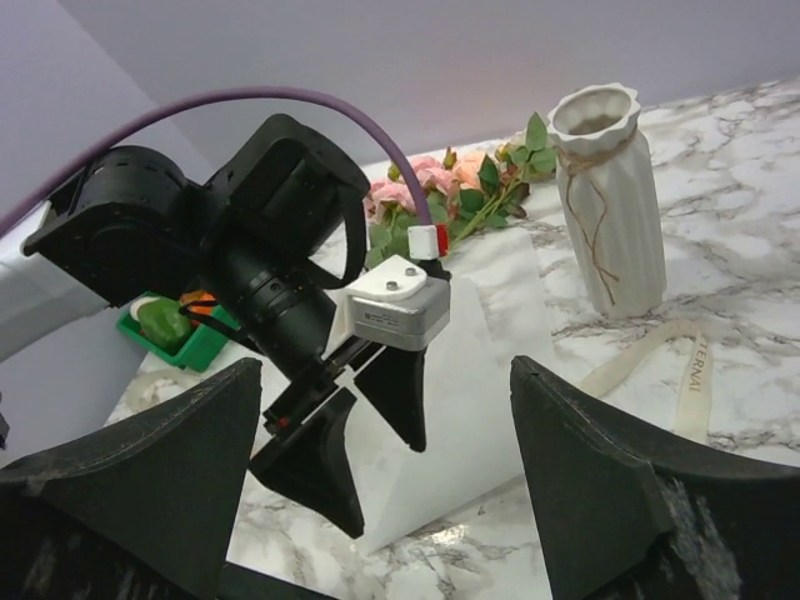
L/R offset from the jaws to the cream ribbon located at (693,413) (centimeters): right: 27
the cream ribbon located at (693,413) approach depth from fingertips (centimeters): 13
